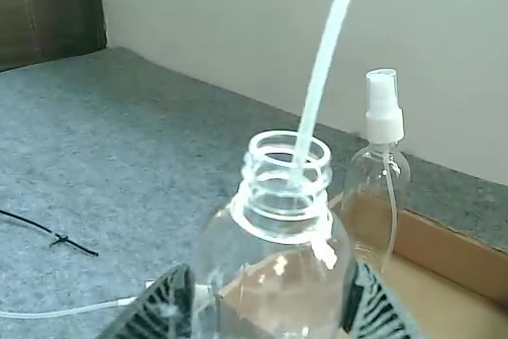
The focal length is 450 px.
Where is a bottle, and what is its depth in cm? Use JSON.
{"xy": [274, 261], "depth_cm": 10.9}
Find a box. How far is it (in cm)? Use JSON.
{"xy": [478, 300], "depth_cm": 32.2}
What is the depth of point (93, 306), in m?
0.296
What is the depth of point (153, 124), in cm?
52.0
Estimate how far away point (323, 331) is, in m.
0.116
